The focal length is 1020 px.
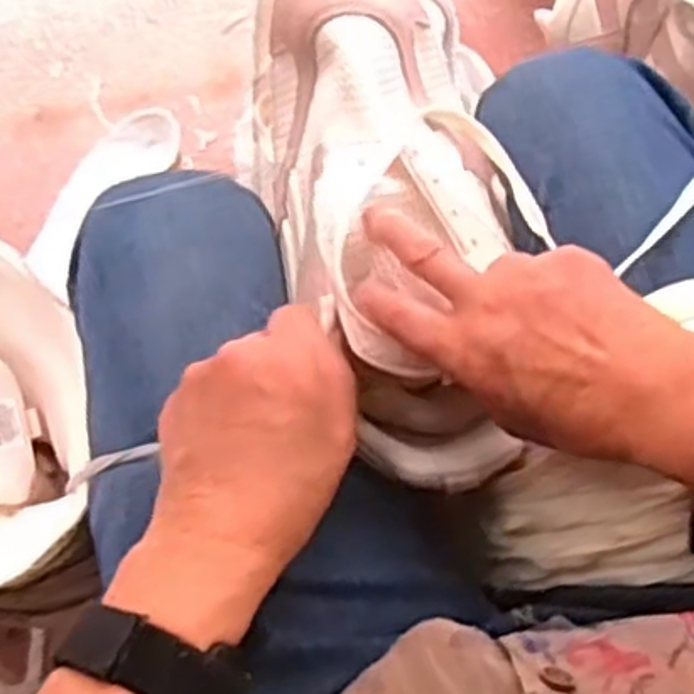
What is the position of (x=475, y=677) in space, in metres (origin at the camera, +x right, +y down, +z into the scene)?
(0.040, 0.101, 0.323)

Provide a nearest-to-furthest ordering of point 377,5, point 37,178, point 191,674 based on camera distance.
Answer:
point 191,674, point 377,5, point 37,178

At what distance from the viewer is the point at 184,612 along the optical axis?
1.166ft

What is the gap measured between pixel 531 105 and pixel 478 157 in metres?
0.037

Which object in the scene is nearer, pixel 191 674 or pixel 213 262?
pixel 191 674

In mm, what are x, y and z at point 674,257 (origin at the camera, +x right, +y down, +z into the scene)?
(147, -40, 445)

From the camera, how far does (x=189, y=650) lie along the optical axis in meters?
0.347

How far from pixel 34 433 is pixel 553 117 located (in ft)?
1.062

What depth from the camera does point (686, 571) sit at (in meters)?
0.428

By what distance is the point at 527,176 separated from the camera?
0.478 metres

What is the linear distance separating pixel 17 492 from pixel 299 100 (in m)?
0.240

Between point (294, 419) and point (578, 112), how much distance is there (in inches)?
8.25

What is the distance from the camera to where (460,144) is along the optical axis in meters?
0.490

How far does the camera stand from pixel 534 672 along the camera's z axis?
313mm

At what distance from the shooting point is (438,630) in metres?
0.345

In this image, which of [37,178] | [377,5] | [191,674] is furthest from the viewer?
[37,178]

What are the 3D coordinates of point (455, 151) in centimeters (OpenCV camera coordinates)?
(5.3, -9.6, 48.9)

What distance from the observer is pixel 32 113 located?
3.052ft

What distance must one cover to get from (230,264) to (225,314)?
0.026 metres

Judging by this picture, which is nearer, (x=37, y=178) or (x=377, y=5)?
(x=377, y=5)

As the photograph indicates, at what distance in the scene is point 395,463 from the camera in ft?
1.548

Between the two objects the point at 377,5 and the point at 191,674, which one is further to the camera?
the point at 377,5

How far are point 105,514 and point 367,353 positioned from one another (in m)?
0.137
